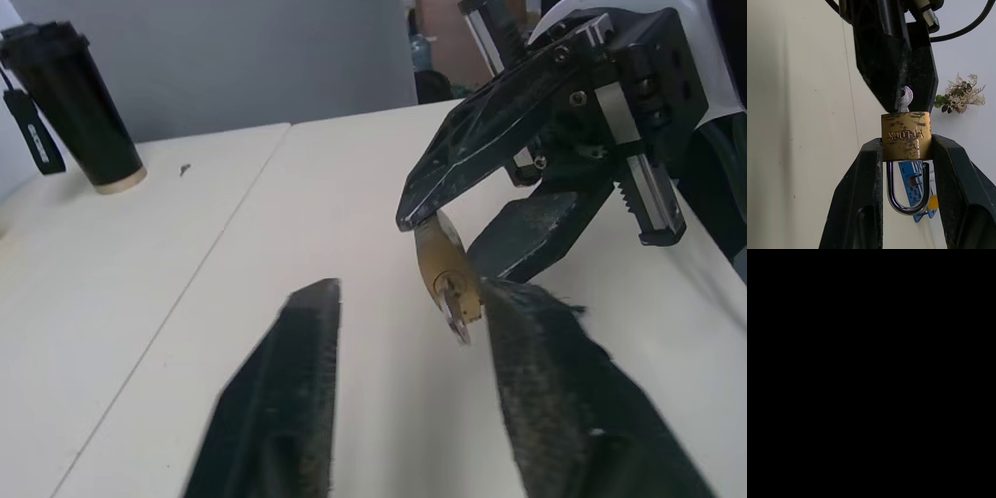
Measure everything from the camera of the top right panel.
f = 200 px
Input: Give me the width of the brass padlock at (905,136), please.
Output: 2.4 cm.
